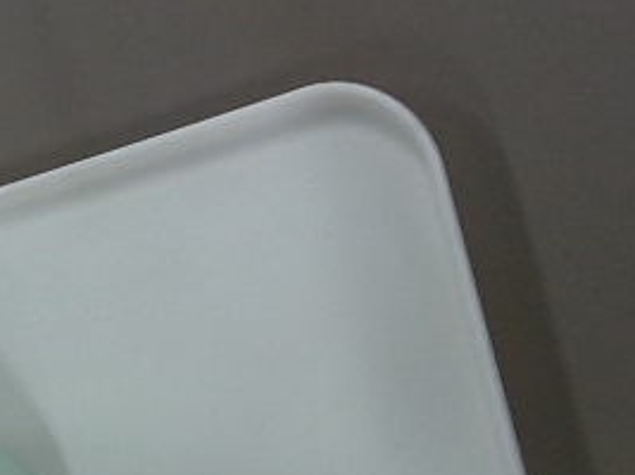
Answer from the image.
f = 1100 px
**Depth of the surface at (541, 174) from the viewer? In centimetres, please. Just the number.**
32.5

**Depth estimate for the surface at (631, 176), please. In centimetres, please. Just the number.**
31.7

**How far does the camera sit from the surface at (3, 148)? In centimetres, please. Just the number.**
38.8

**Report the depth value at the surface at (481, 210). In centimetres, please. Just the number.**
33.1

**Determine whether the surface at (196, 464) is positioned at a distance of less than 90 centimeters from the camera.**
yep

